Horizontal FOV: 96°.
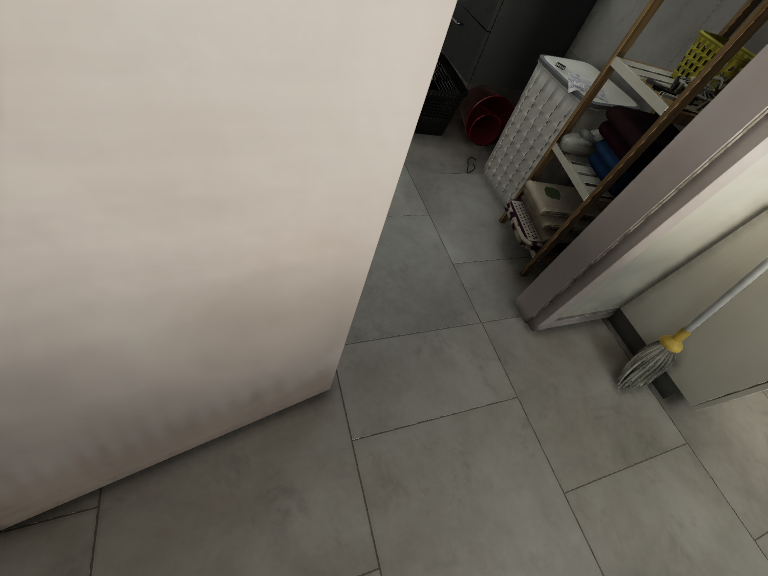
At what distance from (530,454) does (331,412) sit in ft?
2.12

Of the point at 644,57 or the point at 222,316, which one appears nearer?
the point at 222,316

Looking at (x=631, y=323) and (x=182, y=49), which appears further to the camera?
(x=631, y=323)

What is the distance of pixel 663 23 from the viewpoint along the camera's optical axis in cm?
135.9

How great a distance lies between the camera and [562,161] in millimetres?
1351

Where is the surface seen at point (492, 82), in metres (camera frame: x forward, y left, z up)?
(1.785, -0.559, 1.058)

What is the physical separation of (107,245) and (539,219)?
145.1 cm

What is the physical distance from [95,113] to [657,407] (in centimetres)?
175.1

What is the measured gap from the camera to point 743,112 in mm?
738

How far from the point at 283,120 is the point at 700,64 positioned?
1421 millimetres

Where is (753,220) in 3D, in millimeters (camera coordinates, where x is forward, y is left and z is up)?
(1061, -1130, 206)

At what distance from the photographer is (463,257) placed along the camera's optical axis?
154.8cm

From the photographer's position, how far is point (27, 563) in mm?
718

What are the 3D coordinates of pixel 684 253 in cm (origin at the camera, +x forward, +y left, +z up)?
(118.2, -102.4, 11.8)

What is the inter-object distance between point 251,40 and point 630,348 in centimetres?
171.0

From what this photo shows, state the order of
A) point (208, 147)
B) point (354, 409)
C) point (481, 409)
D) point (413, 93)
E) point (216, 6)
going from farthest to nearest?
1. point (481, 409)
2. point (354, 409)
3. point (413, 93)
4. point (208, 147)
5. point (216, 6)

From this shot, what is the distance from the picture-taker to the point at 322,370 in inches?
34.99

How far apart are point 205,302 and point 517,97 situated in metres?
2.27

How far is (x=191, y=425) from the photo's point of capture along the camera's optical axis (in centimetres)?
76.5

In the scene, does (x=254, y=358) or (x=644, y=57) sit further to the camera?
(x=644, y=57)

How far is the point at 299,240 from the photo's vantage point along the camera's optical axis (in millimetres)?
442

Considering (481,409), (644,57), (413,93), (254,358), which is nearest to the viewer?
(413,93)

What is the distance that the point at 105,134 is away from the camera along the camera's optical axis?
0.25 meters
